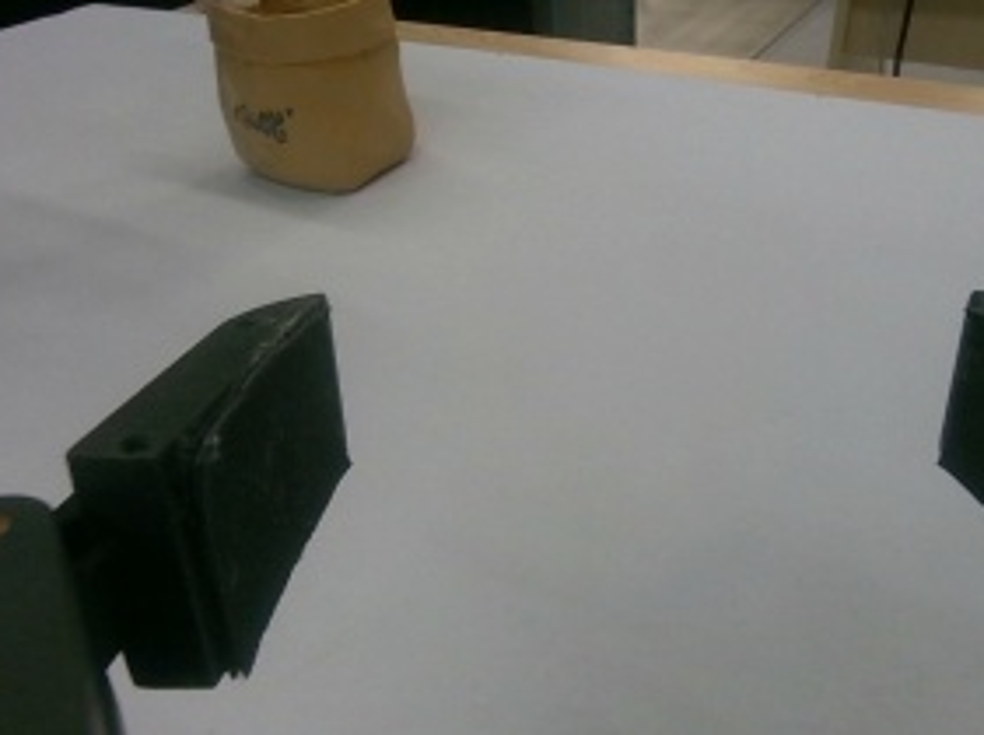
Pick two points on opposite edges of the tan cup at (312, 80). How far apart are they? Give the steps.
True span ≈ 8.0 cm
Opposite edges: (218, 95), (401, 68)
Span in the image = √((401 − 218)² + (95 − 68)²) = 185 px
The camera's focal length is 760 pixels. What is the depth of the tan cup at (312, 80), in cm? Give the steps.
Depth = focal length × true span ÷ span in the image = 760 × 8.0 ÷ 185 = 32.9 cm
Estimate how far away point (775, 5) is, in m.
3.022
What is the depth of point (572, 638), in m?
0.167
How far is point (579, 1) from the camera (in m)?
1.866
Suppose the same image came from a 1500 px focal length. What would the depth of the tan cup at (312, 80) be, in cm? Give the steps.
Depth = focal length × true span ÷ span in the image = 1500 × 8.0 ÷ 185 = 64.9 cm
